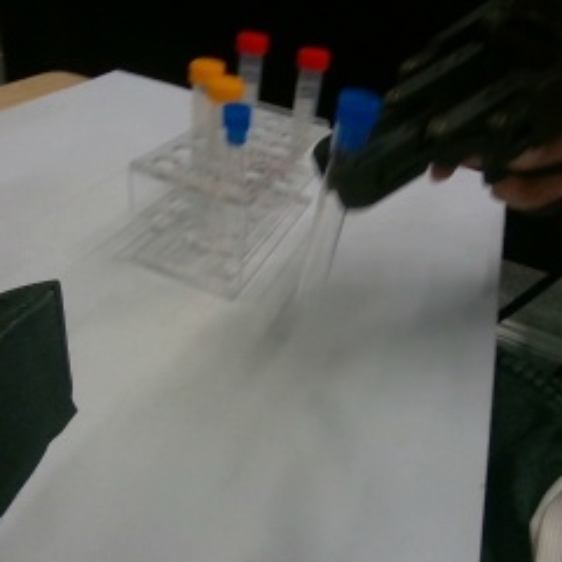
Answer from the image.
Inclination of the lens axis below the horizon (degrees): 37
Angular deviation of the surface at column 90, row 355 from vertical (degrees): 90
